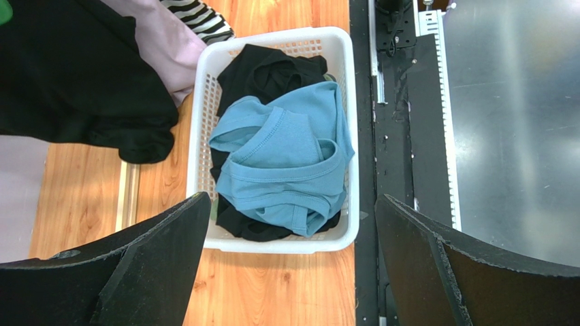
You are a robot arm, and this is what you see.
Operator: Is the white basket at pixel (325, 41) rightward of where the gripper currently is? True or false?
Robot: true
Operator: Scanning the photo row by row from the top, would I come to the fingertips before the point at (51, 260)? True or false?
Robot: True.
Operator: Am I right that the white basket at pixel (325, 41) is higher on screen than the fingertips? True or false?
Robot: True.
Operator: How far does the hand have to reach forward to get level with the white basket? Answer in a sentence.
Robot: The approach-axis offset between the TCP and the white basket is 381 millimeters.
